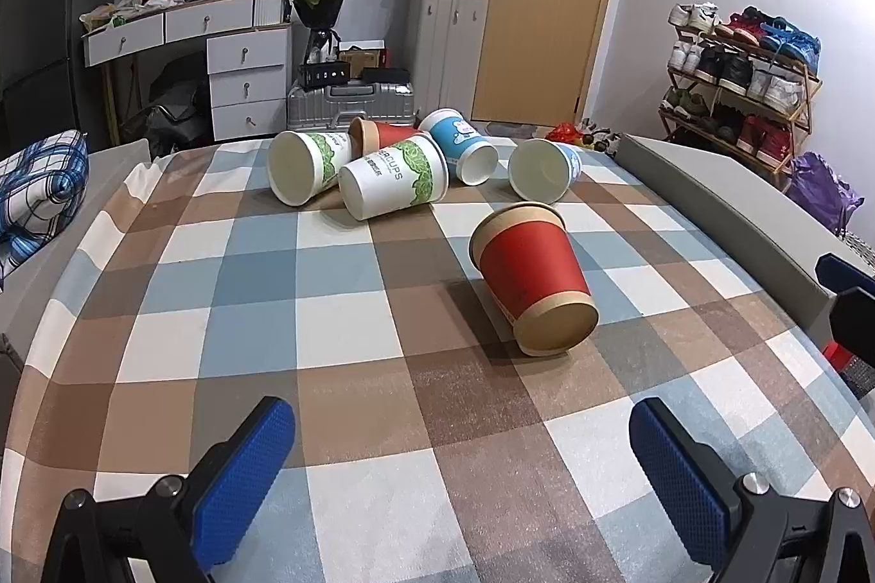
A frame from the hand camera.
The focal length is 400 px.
| length (the red paper cup at [534, 277]) (mm) | 99 |
| the red paper cup at [534, 277] physical width (mm) | 57 |
| depth reading for the checked tablecloth at [364, 365] (mm) | 218 |
| the red paper cup at [534, 277] camera distance (mm) | 224 |
